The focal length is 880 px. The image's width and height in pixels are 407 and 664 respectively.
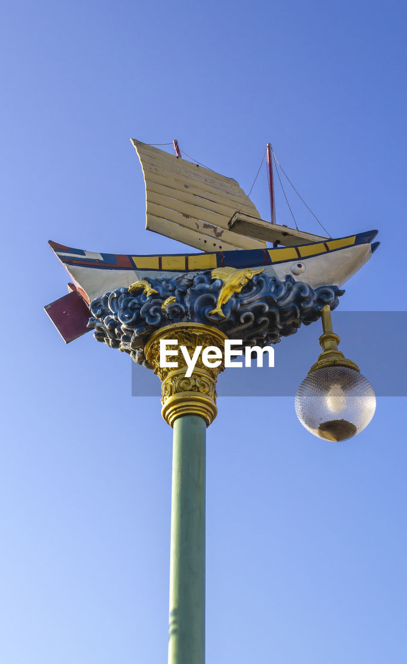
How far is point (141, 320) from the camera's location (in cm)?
848

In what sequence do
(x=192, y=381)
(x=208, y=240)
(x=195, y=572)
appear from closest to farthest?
(x=195, y=572), (x=192, y=381), (x=208, y=240)

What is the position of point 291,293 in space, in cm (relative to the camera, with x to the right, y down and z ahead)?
(86, -38, 864)

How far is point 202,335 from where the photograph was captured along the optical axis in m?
8.37

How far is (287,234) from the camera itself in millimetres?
10799

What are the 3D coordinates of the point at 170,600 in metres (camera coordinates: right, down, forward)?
(-0.25, 2.08, 6.79)

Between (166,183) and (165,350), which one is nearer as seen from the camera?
(165,350)

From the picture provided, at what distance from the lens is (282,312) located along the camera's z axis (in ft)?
28.4

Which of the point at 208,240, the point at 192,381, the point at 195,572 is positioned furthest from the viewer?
the point at 208,240

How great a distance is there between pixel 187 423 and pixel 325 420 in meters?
1.29

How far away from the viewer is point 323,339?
886 centimetres

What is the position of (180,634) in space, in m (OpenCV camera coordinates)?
(-0.17, 2.25, 6.53)

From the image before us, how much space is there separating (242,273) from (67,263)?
180 centimetres

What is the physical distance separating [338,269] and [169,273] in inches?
68.4

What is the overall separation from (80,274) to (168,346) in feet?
4.18

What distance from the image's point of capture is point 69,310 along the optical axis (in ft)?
31.3

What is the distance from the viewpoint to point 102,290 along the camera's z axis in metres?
8.84

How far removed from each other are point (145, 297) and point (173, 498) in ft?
6.98

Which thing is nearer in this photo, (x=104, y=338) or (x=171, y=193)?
(x=104, y=338)

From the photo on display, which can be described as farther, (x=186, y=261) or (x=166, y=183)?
(x=166, y=183)

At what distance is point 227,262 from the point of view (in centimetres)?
902

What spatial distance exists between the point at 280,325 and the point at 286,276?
1.74 ft

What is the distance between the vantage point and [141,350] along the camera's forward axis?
8.59m
